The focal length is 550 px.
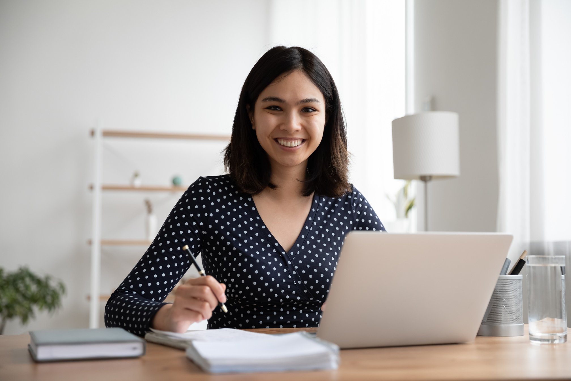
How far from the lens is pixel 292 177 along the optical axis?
5.21ft

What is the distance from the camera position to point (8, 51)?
4.10 m

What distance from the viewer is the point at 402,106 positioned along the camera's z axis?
11.4 ft

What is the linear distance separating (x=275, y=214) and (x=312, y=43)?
263 cm

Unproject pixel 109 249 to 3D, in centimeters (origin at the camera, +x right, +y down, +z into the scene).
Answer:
(-133, 44, 412)

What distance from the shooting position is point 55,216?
13.4 ft

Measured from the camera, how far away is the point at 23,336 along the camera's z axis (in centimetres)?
107

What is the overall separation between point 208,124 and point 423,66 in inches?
71.2

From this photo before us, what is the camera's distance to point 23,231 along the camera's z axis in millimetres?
4020

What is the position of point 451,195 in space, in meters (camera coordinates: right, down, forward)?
(0.90, 0.03, 2.98)

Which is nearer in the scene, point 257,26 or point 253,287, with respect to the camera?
point 253,287

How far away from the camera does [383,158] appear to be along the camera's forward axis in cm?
345

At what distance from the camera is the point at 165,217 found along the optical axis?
430 cm

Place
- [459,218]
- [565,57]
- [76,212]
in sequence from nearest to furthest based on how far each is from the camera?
[565,57]
[459,218]
[76,212]

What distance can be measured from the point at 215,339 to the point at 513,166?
5.78 ft

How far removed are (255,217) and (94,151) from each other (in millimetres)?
3029

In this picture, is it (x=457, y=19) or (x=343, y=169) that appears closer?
(x=343, y=169)

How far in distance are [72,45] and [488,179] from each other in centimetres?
322

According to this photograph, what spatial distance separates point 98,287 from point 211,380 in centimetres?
364

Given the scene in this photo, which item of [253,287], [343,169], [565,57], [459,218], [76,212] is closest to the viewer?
[253,287]

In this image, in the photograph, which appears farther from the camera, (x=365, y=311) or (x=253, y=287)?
(x=253, y=287)

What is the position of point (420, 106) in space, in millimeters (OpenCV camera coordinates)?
(819, -510, 3320)

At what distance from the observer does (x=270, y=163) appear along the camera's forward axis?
62.1 inches
